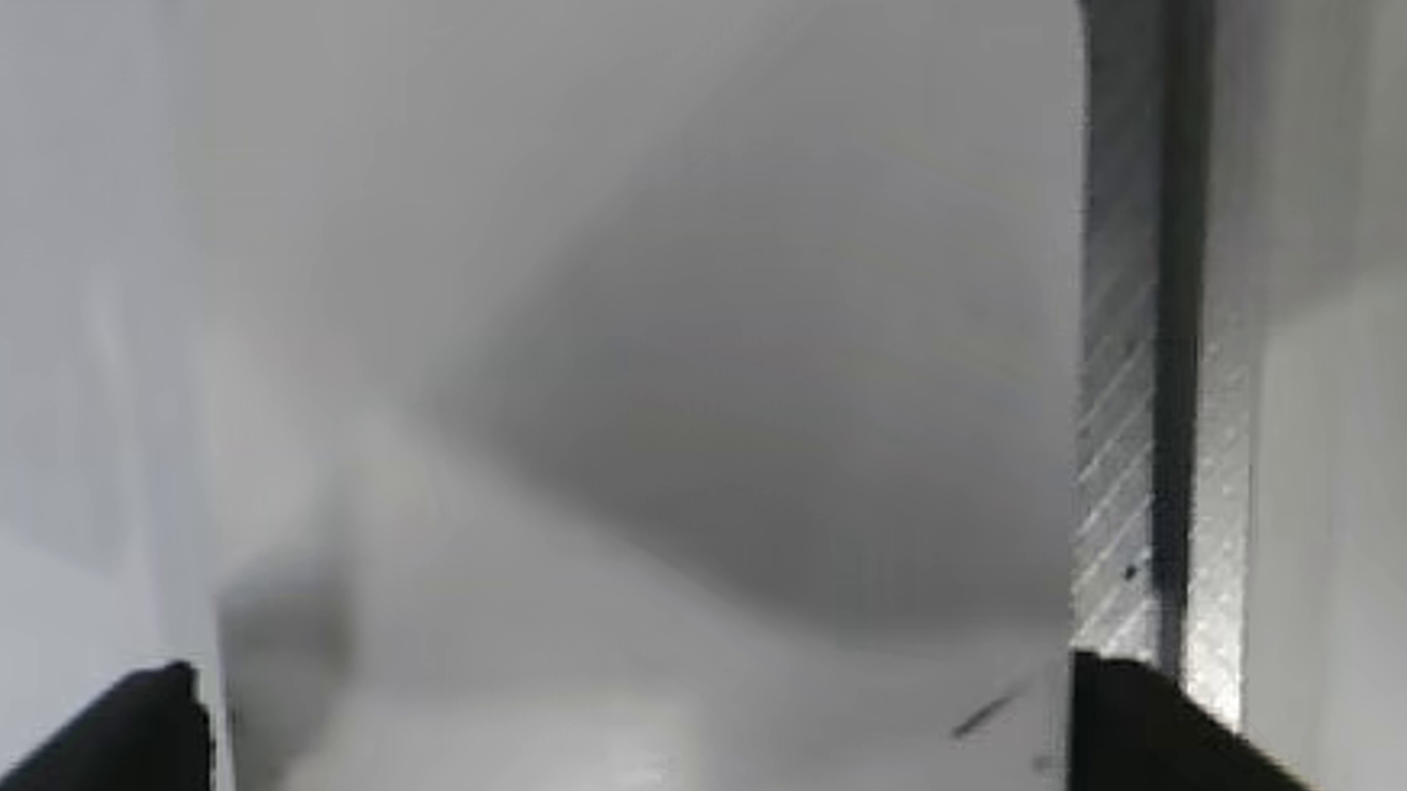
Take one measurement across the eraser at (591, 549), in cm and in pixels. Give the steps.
Physical size ≈ 5.8 cm
Endpoints: (220, 552), (1072, 547)
Size in the image = √((1072 - 220)² + (552 - 547)²) = 852 px
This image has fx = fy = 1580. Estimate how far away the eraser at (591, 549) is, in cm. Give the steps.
Depth = focal length × physical size / size in the image = 1580 × 5.8 / 852 = 10.8 cm
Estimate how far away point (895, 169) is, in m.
0.101
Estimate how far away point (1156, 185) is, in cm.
12.7
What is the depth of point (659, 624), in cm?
10.7
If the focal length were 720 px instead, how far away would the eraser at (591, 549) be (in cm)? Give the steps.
Depth = focal length × physical size / size in the image = 720 × 5.8 / 852 = 4.9 cm
